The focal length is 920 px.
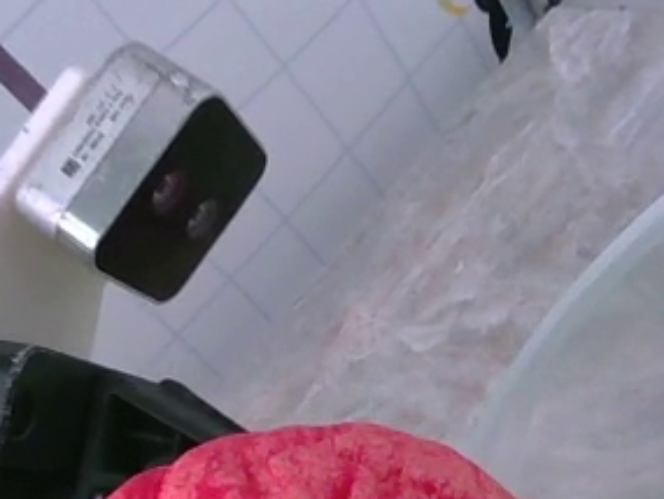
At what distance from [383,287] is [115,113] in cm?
53.2

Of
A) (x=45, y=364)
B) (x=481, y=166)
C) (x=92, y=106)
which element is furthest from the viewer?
(x=481, y=166)

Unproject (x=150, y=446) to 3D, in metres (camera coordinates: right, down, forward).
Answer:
(-0.034, 0.036, 0.166)

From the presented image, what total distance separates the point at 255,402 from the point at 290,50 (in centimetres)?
28.8

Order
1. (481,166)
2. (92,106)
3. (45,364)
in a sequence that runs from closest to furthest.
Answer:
(45,364), (92,106), (481,166)

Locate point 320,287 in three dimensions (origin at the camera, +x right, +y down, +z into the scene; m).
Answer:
(-0.010, 0.032, 0.742)

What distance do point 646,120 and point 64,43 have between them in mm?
418

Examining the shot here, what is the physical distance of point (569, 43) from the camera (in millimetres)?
779

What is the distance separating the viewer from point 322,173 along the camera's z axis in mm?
806

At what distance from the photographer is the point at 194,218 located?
18.9 centimetres

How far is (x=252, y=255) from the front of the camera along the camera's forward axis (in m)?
0.785

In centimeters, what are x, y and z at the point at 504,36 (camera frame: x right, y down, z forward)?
(16.4, -20.2, 88.9)

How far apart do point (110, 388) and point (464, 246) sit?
1.747 feet

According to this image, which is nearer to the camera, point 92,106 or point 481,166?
point 92,106

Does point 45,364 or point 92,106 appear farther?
point 92,106

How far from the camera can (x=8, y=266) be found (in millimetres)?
176

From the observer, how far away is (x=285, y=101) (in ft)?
2.530

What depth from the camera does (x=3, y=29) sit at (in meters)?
0.629

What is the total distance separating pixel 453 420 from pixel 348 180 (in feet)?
1.020

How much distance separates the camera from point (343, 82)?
798mm

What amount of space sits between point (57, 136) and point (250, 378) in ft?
1.818

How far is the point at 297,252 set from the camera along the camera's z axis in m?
0.811
